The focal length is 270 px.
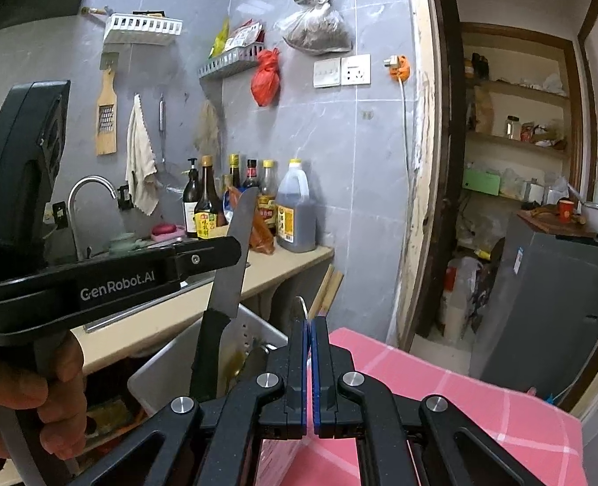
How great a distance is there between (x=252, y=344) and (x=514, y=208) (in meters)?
1.876

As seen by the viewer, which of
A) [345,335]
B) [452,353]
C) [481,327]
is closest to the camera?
[345,335]

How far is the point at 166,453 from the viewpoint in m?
0.044

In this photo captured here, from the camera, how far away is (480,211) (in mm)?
1538

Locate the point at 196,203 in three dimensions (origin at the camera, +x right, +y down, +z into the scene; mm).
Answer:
(-324, -128, 818)

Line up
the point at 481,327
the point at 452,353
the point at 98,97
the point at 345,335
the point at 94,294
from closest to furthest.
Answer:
the point at 94,294 → the point at 345,335 → the point at 98,97 → the point at 481,327 → the point at 452,353

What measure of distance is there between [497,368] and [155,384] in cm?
121.5

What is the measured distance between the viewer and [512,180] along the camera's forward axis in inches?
52.28

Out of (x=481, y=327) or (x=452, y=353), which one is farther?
(x=452, y=353)

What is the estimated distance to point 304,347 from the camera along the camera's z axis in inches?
3.85

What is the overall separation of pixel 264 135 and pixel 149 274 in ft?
2.751

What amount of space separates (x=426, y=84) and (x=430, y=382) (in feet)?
2.001

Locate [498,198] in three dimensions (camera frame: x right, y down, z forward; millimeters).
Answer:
(1302, -306, 1421)

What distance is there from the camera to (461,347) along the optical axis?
1.354 m

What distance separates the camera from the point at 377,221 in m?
0.676

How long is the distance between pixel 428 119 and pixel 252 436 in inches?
26.21

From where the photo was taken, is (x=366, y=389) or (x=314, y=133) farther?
(x=314, y=133)

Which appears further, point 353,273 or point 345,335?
point 353,273

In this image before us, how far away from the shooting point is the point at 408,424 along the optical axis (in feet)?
0.194

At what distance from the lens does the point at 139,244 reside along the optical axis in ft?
2.472

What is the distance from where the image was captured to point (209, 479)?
0.128 ft

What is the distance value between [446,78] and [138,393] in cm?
83.9

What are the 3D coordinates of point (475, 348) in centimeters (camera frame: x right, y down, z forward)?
(95.4, 55.8, 116.1)
